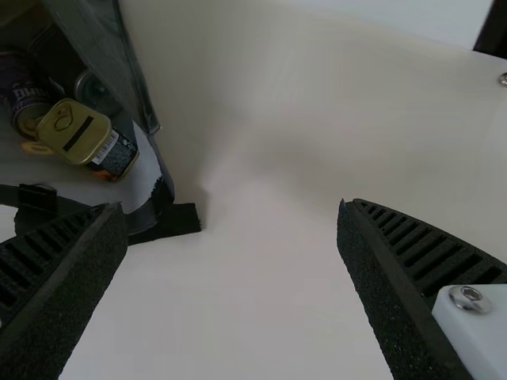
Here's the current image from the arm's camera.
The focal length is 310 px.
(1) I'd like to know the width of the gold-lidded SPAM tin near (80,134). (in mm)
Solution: Approximately 56 mm.
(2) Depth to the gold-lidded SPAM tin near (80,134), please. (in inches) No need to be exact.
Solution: Approximately 12 in.
